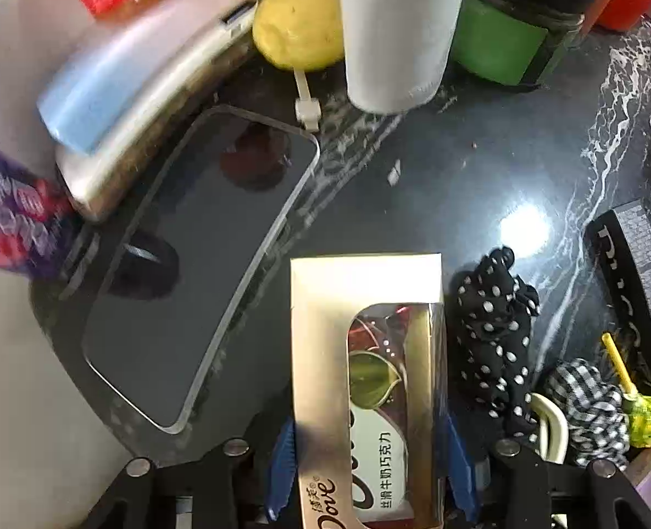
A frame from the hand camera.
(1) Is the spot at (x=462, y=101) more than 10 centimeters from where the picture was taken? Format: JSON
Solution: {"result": true}
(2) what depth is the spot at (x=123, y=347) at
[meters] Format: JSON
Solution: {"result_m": 0.138}
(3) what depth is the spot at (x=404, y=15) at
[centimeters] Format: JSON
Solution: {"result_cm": 9.1}
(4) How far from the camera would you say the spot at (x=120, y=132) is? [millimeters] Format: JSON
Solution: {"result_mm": 131}
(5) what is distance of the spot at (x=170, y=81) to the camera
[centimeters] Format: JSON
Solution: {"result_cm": 13.4}
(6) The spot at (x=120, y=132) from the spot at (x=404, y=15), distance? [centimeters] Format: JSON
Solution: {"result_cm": 13.1}
